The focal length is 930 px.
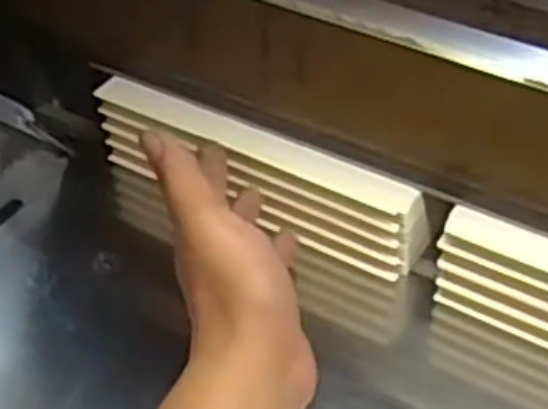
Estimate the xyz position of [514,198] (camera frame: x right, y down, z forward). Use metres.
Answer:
(0.123, -0.003, 0.483)

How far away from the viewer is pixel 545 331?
19.93 inches

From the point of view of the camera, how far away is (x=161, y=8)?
21.41 inches

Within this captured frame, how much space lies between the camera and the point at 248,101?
0.544m

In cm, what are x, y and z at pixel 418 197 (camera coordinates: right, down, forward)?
(7.8, -0.4, 51.1)

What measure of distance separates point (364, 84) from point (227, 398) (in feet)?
0.612

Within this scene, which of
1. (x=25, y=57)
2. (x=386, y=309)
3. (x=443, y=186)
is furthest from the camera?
(x=25, y=57)

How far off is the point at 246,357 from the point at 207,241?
0.054 meters

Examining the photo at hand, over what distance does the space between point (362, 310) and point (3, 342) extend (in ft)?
0.778

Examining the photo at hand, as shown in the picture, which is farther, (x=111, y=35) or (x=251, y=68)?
(x=111, y=35)

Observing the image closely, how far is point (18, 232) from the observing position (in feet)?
1.951

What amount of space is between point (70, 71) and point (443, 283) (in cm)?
29.6

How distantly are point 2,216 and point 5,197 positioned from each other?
0.043 feet

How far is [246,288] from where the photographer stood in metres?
0.409

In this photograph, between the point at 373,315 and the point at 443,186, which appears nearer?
the point at 443,186

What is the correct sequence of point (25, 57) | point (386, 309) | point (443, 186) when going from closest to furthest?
point (443, 186) < point (386, 309) < point (25, 57)

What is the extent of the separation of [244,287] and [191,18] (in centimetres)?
19.1

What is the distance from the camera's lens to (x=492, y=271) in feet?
1.642

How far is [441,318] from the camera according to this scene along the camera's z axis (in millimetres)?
536

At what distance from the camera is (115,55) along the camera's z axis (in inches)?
23.73

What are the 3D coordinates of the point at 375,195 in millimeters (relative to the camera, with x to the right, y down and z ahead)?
(55, -5, 513)

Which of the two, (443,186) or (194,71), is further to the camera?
(194,71)

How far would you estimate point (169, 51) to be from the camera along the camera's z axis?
1.852 ft
